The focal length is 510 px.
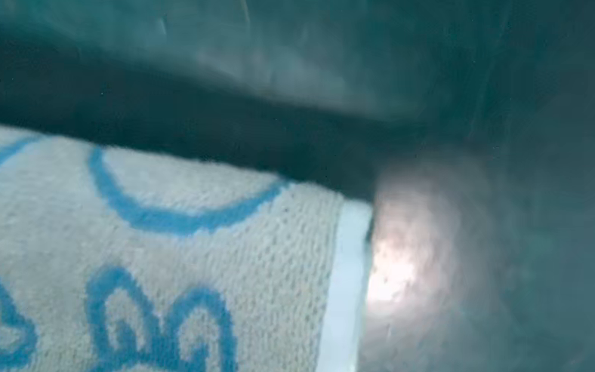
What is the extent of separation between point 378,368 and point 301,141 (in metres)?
0.065

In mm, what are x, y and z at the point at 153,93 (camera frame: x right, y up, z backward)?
(-34, 20, -119)

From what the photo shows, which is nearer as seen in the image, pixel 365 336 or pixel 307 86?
pixel 307 86

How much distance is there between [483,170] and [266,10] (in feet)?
0.183

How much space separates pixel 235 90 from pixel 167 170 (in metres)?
0.023

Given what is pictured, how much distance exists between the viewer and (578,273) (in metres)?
0.118

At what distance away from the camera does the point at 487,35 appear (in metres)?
0.102

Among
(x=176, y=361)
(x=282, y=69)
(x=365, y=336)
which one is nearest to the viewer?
(x=176, y=361)

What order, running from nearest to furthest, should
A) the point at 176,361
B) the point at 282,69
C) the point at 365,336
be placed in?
the point at 176,361 < the point at 282,69 < the point at 365,336

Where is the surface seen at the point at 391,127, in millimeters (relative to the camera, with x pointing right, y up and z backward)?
(20, 11, -112)

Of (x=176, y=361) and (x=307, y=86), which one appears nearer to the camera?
(x=176, y=361)

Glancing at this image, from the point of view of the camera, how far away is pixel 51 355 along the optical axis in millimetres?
90

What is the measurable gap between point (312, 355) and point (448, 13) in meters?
0.066

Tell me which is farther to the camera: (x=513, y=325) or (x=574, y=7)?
(x=513, y=325)

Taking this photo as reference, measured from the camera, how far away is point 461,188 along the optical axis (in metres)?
0.115

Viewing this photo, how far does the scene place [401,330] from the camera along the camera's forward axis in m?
0.134

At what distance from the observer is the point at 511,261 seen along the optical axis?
120 millimetres

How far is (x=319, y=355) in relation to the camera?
0.094 meters

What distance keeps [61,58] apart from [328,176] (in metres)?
0.068

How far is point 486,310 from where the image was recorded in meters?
0.126

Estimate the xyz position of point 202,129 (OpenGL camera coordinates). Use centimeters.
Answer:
(-2.3, 1.2, -12.1)

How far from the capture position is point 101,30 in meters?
0.115

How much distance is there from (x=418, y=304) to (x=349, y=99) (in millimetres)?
53
